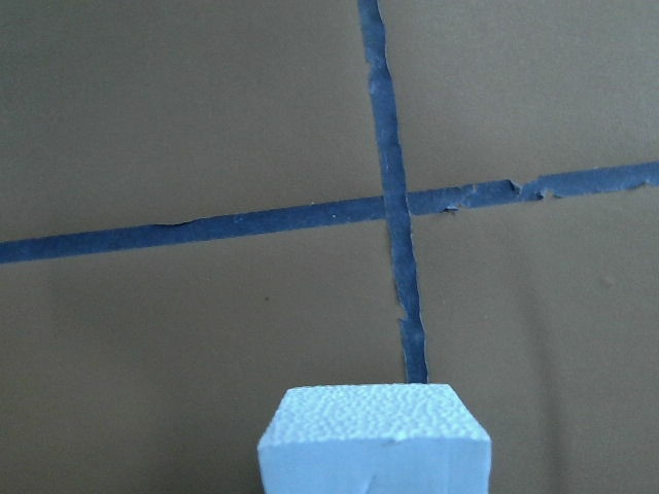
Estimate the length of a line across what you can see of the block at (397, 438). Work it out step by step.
Real size ≈ 4.9 cm
Opposite edges: (261, 438), (489, 438)
Size in the image = 489 - 261 = 228 px
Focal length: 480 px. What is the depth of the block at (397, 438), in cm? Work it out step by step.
Depth = focal length * real size / size in the image = 480 * 4.9 / 228 = 10.3 cm
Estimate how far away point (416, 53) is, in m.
0.200
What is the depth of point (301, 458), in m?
0.100
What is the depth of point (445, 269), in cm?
19.7
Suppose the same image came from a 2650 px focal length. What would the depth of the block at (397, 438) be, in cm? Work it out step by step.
Depth = focal length * real size / size in the image = 2650 * 4.9 / 228 = 57.0 cm
